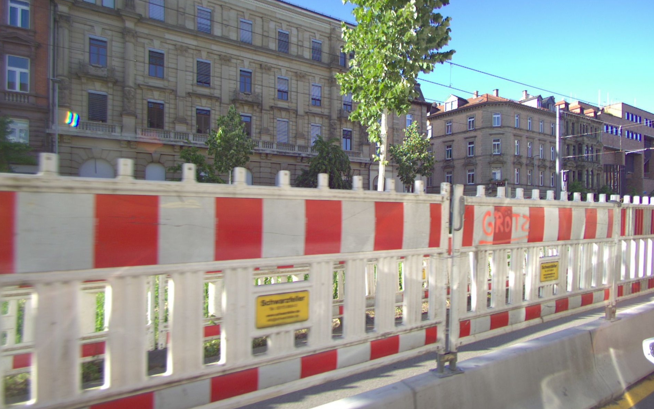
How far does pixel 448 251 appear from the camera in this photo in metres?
5.03

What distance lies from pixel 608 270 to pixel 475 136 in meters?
48.9

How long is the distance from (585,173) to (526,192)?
15.2 metres

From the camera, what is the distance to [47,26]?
1.13m

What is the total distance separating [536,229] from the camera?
259cm

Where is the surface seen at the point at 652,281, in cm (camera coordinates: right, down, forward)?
(346, 79, 357)

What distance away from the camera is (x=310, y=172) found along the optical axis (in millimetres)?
26094

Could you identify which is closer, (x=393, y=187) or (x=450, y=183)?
(x=393, y=187)

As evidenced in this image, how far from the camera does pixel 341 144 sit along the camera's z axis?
33410 millimetres

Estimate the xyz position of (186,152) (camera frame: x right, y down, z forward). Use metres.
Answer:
(-9.23, -3.31, 22.38)

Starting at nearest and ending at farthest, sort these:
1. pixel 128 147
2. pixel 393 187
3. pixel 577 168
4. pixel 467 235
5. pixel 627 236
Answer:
pixel 467 235
pixel 627 236
pixel 128 147
pixel 393 187
pixel 577 168

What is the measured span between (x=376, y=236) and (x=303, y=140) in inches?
1192

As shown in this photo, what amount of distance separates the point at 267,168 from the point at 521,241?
2783 centimetres

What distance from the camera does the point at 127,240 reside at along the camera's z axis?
61.3 feet

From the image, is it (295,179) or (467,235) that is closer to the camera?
(467,235)

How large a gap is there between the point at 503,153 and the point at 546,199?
38.7 ft

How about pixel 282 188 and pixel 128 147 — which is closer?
pixel 128 147

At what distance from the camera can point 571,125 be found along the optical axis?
178 feet

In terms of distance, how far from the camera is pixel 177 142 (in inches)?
1002

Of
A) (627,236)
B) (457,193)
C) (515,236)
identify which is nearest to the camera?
(515,236)

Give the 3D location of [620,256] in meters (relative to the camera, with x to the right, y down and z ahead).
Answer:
(2.83, 0.49, 3.24)

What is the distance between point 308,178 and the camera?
2592 centimetres

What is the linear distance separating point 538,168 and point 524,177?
4320 mm
